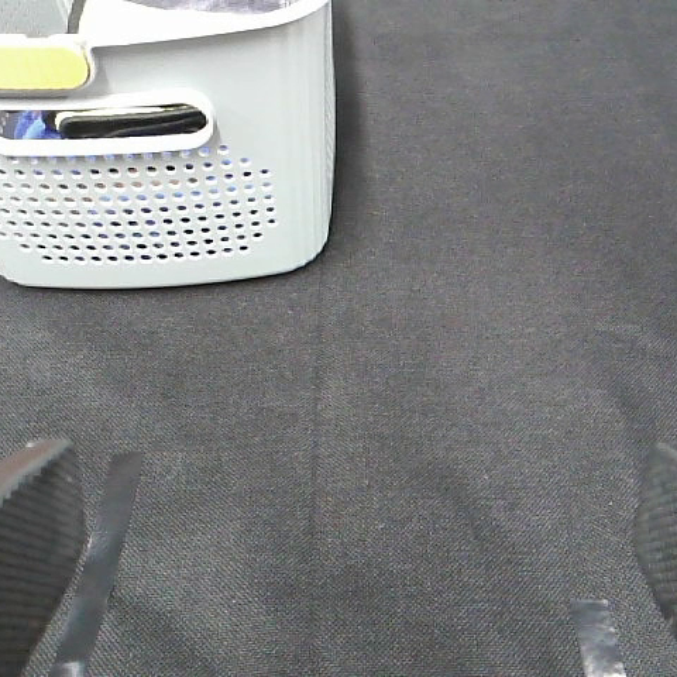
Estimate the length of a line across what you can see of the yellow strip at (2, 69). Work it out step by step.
True span ≈ 2.1 cm
Endpoints: (2, 44), (2, 89)
Span in the image = 89 - 44 = 45 px
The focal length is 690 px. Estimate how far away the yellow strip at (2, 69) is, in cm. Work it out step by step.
Distance = focal length × true span / span in the image = 690 × 2.1 / 45 = 32.2 cm
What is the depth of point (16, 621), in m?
0.10
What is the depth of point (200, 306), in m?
0.46
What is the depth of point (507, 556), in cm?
34.2
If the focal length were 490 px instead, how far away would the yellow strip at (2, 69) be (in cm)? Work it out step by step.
Distance = focal length × true span / span in the image = 490 × 2.1 / 45 = 22.9 cm
